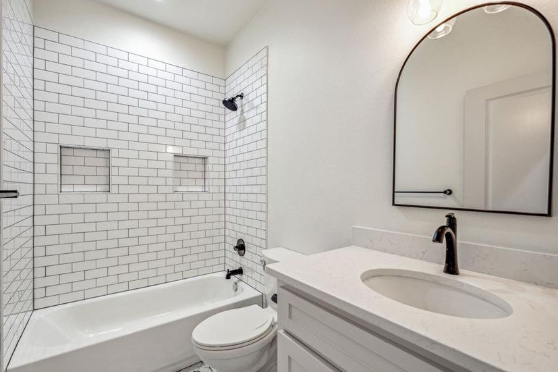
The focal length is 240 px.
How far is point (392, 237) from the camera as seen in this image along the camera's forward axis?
1.18m

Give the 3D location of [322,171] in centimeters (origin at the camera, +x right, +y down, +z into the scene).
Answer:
(29, -10, 161)

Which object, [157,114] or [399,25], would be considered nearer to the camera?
[399,25]

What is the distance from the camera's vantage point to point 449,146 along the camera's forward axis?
3.43 ft

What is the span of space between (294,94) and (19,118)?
178 cm

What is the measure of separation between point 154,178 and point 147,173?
0.26 feet

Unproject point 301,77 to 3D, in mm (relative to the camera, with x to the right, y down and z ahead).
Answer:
(166, -782, 1780)

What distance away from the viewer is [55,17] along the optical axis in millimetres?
1948

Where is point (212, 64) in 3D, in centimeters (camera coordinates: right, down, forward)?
(-73, -132, 269)

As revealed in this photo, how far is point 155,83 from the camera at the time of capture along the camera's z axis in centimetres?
235

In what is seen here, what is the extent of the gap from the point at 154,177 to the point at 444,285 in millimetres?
2344

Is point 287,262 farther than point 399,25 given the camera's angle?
No

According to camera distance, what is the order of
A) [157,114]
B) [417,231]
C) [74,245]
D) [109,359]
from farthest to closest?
[157,114], [74,245], [109,359], [417,231]

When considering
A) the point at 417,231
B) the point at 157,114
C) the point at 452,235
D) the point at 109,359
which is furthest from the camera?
the point at 157,114

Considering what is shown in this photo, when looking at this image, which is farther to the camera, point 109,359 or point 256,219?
point 256,219

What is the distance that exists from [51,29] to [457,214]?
2.99m

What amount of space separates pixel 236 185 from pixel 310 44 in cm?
145

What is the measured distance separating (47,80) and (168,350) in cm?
223

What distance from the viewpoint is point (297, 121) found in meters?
1.81

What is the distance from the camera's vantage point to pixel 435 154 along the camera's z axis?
1089mm

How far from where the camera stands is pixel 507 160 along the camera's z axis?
89cm

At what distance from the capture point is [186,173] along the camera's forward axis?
256 centimetres

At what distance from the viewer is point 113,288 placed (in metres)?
2.15
